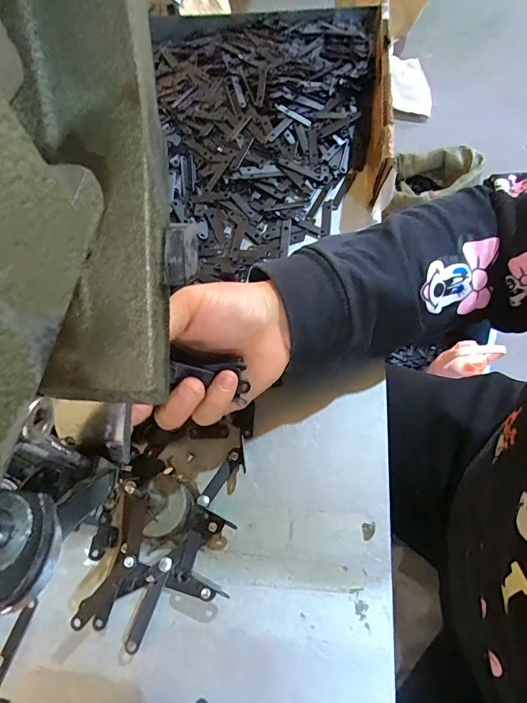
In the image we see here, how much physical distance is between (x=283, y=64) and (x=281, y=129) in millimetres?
103

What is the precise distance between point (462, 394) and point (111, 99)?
0.49 meters

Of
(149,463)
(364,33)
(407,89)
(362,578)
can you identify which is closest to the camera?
(362,578)

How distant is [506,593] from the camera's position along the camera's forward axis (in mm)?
299

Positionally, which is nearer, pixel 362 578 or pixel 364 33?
pixel 362 578

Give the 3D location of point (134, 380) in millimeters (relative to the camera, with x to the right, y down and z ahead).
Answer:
(-50, 11, 161)

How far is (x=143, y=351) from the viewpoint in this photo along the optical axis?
0.15 metres

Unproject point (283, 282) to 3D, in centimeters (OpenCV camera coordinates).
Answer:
(1.3, -4.5, 27.4)

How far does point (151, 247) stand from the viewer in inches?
5.42

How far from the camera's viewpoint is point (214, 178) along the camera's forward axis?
42.7 centimetres

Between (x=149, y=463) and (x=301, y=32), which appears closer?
(x=149, y=463)

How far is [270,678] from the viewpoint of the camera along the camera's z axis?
24.8 cm

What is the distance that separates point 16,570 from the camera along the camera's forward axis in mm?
97

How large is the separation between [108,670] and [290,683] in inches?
4.27

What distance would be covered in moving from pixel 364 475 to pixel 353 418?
0.132ft

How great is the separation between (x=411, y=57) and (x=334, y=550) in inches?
82.06

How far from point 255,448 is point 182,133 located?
0.35 metres

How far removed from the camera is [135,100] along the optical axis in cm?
11.8

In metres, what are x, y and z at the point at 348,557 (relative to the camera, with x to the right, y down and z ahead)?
(0.054, 0.131, 0.273)

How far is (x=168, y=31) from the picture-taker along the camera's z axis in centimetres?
53.9

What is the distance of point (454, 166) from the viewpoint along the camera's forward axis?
1.23m

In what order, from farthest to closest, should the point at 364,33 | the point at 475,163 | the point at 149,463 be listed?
the point at 475,163, the point at 364,33, the point at 149,463
